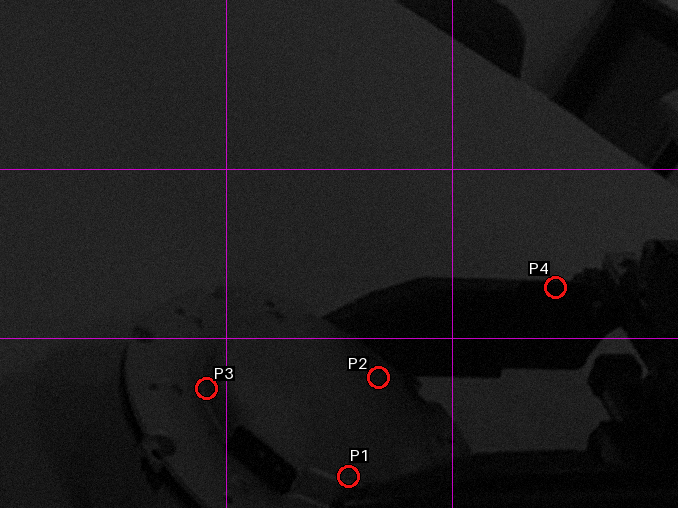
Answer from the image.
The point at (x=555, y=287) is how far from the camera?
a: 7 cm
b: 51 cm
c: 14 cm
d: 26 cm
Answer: d
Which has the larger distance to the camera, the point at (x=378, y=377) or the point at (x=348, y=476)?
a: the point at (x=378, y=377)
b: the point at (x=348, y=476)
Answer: a
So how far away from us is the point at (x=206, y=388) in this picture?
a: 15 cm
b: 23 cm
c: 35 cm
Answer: b
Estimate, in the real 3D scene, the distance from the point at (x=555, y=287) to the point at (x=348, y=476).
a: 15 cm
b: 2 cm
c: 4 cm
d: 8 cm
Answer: d
